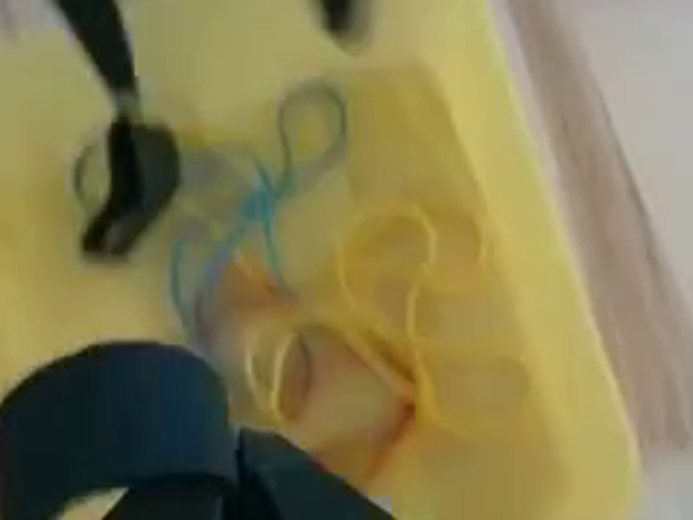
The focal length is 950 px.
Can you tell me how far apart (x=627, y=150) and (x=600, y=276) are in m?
0.044

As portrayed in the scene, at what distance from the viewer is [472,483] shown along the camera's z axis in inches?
11.79

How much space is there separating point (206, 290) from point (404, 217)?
72 millimetres

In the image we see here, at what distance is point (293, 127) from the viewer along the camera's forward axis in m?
0.352

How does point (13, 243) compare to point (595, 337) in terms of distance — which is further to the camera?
point (13, 243)

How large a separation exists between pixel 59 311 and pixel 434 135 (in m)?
0.146

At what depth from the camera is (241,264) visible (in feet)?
1.096

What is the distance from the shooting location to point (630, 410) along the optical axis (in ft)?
0.995

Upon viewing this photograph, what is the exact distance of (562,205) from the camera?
330 mm

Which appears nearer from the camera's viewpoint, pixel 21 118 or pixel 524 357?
pixel 524 357

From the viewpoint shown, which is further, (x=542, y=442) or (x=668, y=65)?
(x=668, y=65)

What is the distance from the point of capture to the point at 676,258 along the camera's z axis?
0.318 metres

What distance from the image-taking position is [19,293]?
1.123ft

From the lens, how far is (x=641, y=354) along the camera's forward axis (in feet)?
1.015

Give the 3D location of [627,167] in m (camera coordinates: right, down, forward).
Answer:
(0.087, -0.029, 0.331)

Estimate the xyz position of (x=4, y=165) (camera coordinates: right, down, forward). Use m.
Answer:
(-0.135, -0.038, 0.362)

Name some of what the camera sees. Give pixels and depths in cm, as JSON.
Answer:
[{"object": "small dark block", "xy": [121, 182], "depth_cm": 33.2}]

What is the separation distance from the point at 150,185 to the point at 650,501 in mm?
187
